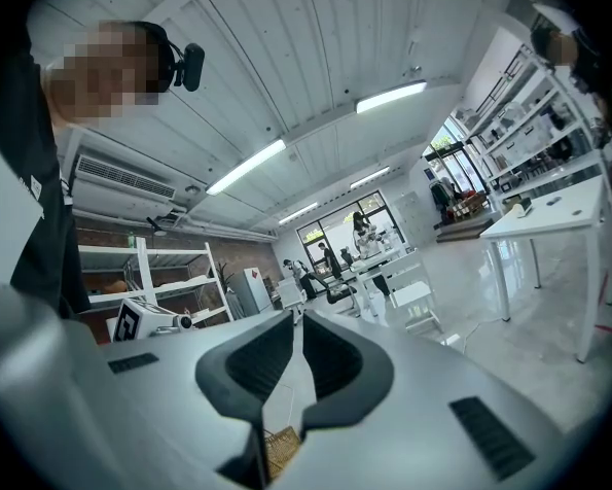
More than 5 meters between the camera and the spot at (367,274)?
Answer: No.
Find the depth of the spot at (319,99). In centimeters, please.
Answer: 147 centimeters.
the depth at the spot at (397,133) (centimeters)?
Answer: 261 centimeters.
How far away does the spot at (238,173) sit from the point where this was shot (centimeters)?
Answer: 169 centimeters.
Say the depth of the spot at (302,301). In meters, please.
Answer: 3.33 meters.
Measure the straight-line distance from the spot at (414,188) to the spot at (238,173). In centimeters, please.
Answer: 495 centimeters.
